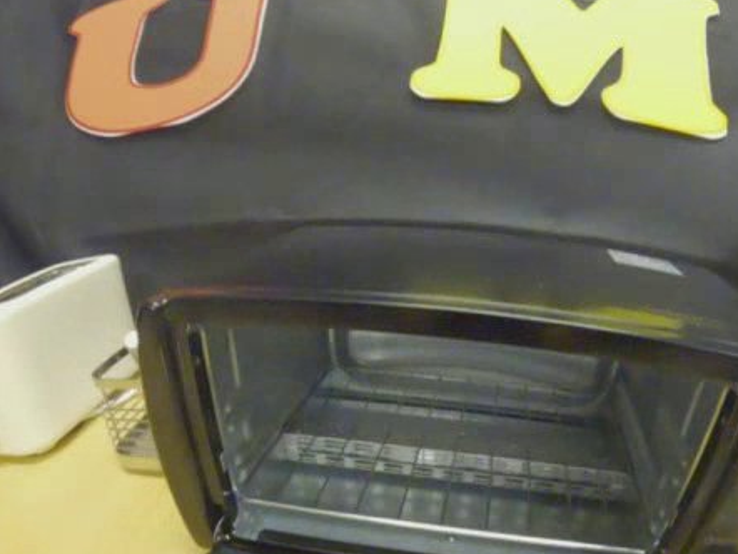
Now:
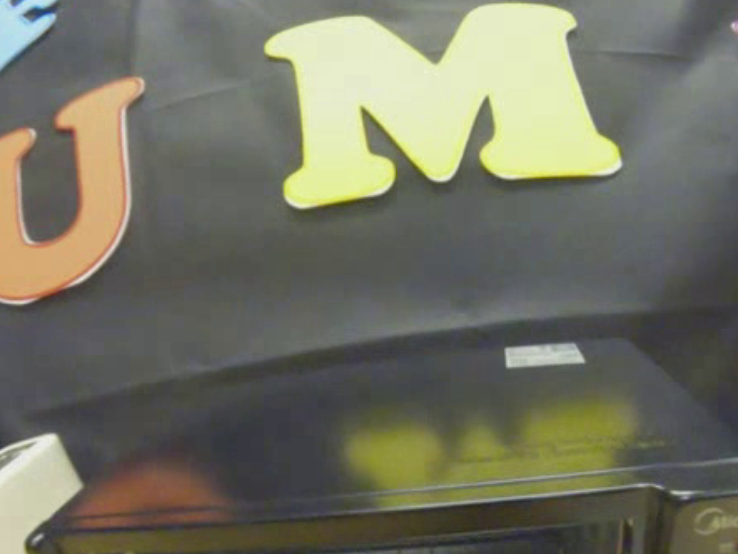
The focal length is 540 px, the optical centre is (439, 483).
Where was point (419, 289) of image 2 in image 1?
[515, 192]
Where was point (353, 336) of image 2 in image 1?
[440, 220]
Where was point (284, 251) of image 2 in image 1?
[393, 130]
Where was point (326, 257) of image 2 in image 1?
[431, 145]
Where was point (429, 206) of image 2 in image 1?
[542, 123]
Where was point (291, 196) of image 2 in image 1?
[415, 84]
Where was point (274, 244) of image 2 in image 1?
[384, 123]
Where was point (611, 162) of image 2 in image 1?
[718, 130]
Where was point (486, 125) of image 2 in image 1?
[614, 70]
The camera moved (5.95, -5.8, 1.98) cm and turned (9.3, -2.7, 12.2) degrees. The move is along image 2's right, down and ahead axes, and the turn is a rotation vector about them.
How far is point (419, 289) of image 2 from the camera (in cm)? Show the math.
Same point in image 1: (515, 192)
Lens distortion: too large to triangulate
Estimated depth ~ 54.0 cm
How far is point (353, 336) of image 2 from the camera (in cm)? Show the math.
Same point in image 1: (440, 220)
Lens distortion: too large to triangulate
Estimated depth ~ 56.3 cm
